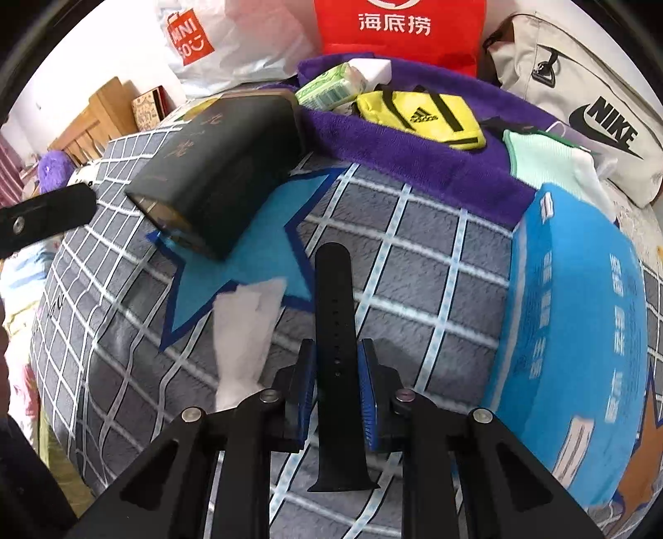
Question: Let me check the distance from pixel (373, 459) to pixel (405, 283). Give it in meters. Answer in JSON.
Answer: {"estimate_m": 0.093}

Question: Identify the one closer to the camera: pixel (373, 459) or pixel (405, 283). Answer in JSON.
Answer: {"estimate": "pixel (373, 459)"}

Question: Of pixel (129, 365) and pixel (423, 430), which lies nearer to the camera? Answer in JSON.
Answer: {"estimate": "pixel (423, 430)"}

